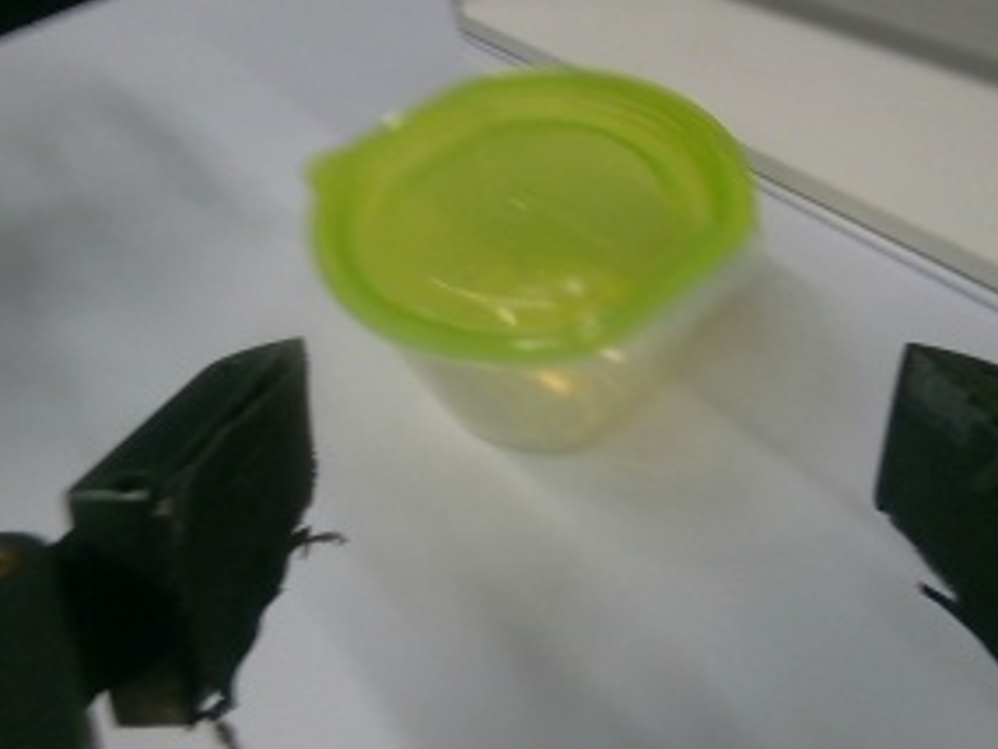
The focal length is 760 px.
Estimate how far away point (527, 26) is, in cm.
33.1
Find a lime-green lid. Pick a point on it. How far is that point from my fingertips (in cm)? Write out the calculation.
Where the fingertips would meet: pixel (580, 397), depth ≈ 11.2 cm
Lime-green lid: pixel (541, 204), depth ≈ 18.7 cm
Forward = object depth - fingertip depth = 18.7 - 11.2 = 7.5 cm
Right of the fingertips ≈ -0.4 cm
Down from the fingertips ≈ -4.3 cm
Straight-line distance = √(forward² + right² + down²) = √(7.5² + (-0.4)² + (-4.3)²) = 8.7 cm
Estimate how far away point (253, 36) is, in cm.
39.1
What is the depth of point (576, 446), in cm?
20.7
